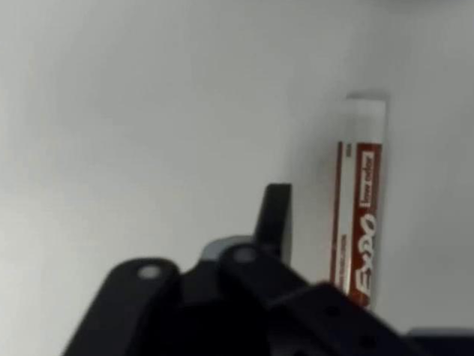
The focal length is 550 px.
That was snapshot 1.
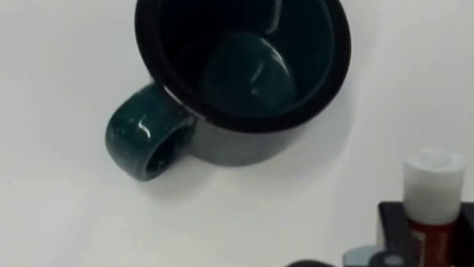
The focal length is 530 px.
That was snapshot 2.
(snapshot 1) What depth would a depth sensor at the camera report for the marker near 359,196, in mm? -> About 219 millimetres.
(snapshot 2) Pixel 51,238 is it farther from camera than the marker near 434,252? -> Yes.
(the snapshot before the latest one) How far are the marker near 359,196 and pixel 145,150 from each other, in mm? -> About 86 millimetres.
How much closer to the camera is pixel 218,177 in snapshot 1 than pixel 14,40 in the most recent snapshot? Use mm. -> 126 millimetres.
